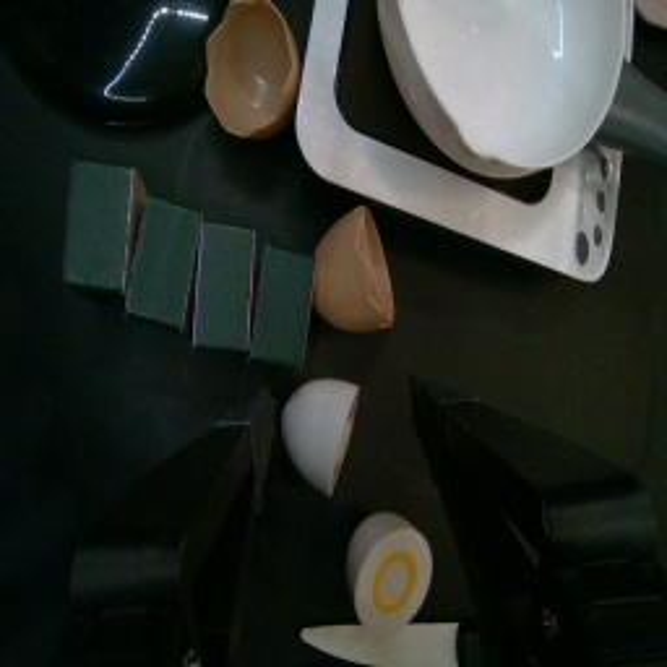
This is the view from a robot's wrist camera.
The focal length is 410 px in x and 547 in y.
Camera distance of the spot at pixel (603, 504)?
Depth: 0.073 m.
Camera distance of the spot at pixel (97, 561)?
Depth: 0.069 m.
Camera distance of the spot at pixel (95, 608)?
Depth: 0.068 m.
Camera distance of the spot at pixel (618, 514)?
Depth: 0.072 m.
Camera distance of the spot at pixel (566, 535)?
Depth: 0.071 m.
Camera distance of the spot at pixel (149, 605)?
Depth: 0.069 m.
